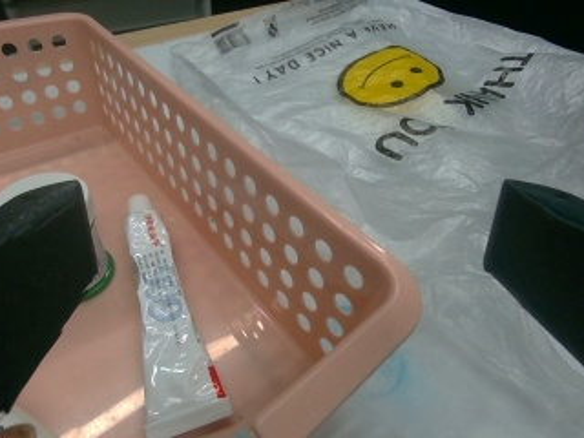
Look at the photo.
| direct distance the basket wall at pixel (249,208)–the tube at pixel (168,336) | 6.8 centimeters |
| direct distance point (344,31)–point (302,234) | 36.9 centimeters |
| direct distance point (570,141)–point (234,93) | 29.2 centimeters |
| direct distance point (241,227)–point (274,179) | 4.3 centimeters |
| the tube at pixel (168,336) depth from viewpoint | 17.5 centimeters |
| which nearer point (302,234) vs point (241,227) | point (302,234) |
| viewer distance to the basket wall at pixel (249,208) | 17.6 centimeters |
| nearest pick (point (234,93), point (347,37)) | point (234,93) |
